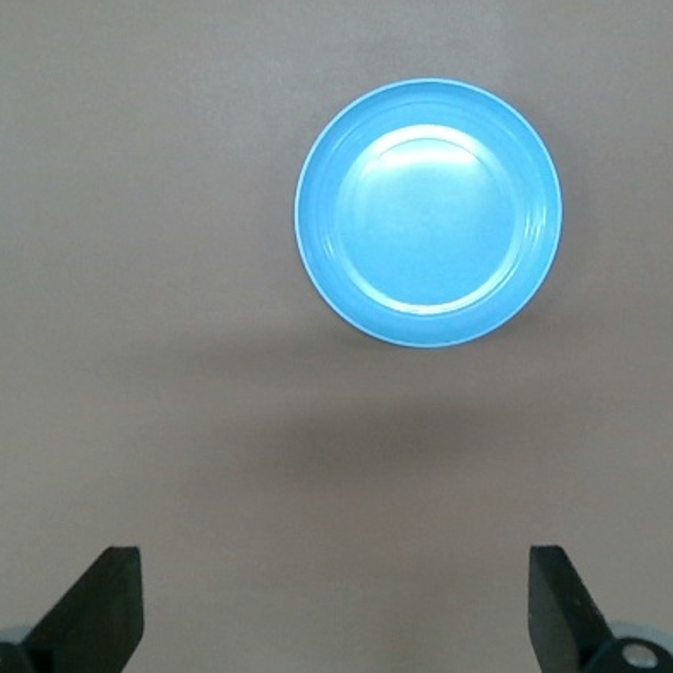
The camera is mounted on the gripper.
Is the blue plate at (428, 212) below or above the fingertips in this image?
Above
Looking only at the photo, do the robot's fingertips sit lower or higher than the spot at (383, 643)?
Higher
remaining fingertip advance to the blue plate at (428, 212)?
Roughly 35.4 centimetres
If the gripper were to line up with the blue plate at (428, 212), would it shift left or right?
Right
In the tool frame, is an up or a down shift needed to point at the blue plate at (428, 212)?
Up
